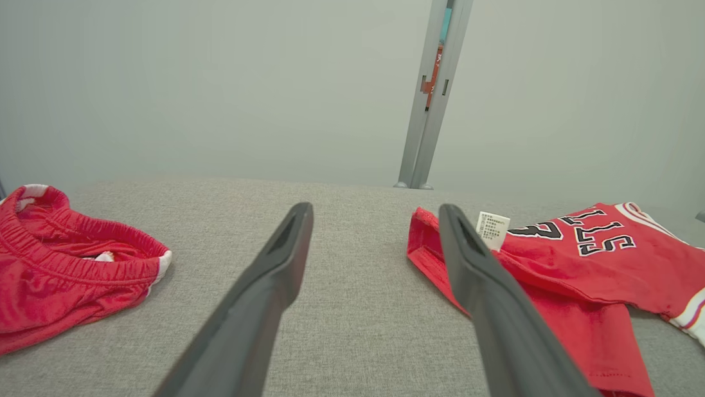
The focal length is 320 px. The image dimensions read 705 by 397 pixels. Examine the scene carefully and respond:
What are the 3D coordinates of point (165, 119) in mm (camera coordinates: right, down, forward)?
(-406, -172, 683)

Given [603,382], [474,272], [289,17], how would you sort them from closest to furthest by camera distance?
[474,272] < [603,382] < [289,17]

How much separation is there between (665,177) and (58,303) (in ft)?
4.236

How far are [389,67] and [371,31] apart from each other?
7.9 centimetres

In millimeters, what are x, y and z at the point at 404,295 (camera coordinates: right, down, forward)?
(45, 84, 272)

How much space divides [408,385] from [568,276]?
196 mm

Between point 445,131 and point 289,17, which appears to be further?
point 445,131

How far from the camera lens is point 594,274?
11.65 inches

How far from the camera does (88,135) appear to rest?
0.688 m

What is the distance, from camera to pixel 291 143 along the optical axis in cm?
73.0

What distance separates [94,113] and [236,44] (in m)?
0.348

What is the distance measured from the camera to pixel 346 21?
2.027 feet

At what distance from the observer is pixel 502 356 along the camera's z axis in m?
0.064

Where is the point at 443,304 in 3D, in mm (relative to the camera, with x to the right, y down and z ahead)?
(78, 91, 267)

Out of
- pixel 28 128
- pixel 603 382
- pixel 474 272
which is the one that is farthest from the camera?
pixel 28 128

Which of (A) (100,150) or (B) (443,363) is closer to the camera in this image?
(B) (443,363)

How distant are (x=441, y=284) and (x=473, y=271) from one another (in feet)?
0.679

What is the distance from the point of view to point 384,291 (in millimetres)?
274

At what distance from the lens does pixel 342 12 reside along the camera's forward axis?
24.01 inches

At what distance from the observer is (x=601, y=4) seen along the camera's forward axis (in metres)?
0.630

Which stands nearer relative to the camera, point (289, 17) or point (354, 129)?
point (289, 17)

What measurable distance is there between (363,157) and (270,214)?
430mm

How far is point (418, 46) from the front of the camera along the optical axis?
649 mm
